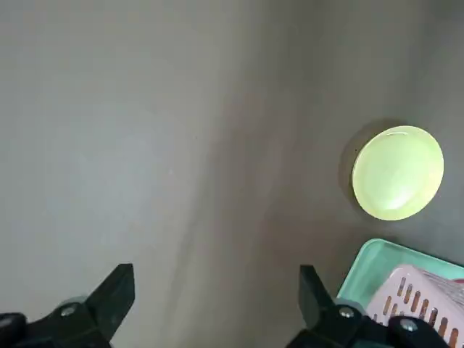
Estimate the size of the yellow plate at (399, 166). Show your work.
True span ≈ 18.3 cm
Opposite edges: (398, 127), (398, 219)
Span in the image = 219 - 127 = 92 px
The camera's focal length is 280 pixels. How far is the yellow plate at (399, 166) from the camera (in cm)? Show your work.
Distance from the camera = focal length · true span / span in the image = 280 · 18.3 / 92 = 55.7 cm
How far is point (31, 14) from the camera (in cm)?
43.1
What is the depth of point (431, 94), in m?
0.527
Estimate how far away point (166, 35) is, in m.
0.458
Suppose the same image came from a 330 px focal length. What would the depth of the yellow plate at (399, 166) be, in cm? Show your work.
Distance from the camera = focal length · true span / span in the image = 330 · 18.3 / 92 = 65.6 cm
